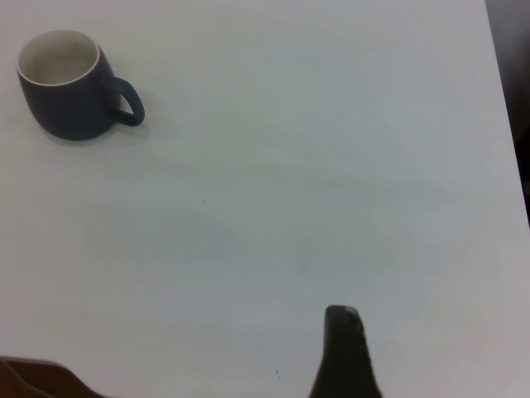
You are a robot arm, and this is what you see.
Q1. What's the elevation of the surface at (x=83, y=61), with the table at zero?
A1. 2.3 in

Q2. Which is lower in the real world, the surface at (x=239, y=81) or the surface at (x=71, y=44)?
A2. the surface at (x=239, y=81)

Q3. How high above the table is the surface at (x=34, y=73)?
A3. 2.4 in

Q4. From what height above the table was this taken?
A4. 18.3 in

